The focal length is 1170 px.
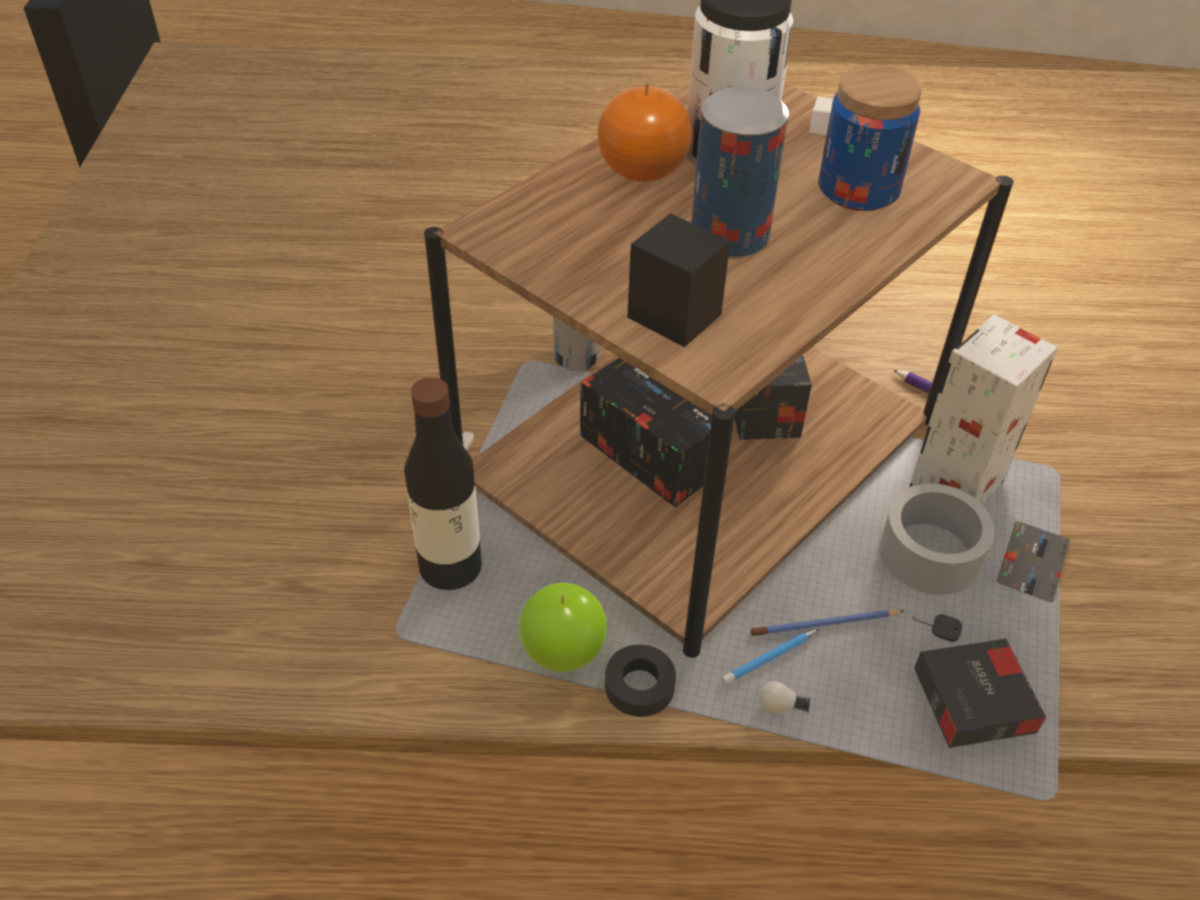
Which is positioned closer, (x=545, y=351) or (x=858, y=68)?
(x=858, y=68)

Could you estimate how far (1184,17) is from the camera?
11.869 ft

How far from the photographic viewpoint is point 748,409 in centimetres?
118.9

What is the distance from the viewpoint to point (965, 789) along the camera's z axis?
1990mm

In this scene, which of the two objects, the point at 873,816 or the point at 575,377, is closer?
the point at 575,377

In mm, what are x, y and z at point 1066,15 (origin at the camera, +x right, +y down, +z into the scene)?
(1470, -1370, 3677)

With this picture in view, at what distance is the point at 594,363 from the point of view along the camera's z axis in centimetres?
130.5

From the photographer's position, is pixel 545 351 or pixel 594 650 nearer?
pixel 594 650

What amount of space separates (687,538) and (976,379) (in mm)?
306

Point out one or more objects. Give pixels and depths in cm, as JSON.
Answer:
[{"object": "bulb", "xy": [781, 699], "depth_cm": 99.3}, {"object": "bottle", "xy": [441, 493], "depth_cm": 99.5}]

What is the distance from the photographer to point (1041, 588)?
1108 mm

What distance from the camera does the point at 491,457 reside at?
1.198m

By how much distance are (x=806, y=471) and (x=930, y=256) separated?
0.432m

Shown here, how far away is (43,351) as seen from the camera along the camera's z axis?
1314mm

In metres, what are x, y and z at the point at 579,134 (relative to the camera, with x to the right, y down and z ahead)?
(-0.029, -0.445, 1.646)

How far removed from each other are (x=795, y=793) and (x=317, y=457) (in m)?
1.146

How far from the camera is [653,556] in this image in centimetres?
111.4

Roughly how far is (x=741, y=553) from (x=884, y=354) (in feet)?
1.174
